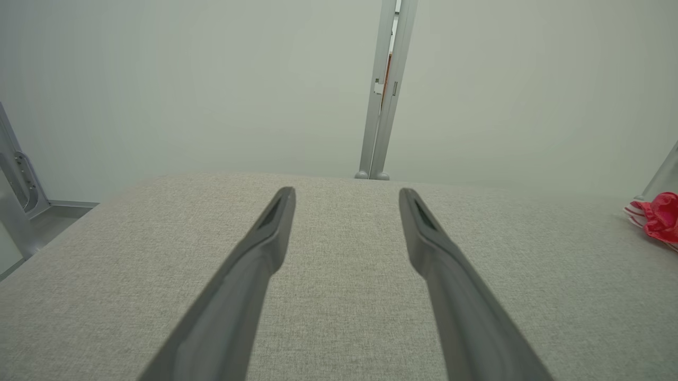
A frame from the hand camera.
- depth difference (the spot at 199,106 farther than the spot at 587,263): 0.37 m
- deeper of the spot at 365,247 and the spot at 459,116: The spot at 459,116
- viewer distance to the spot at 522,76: 0.67 m
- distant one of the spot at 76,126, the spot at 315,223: The spot at 76,126
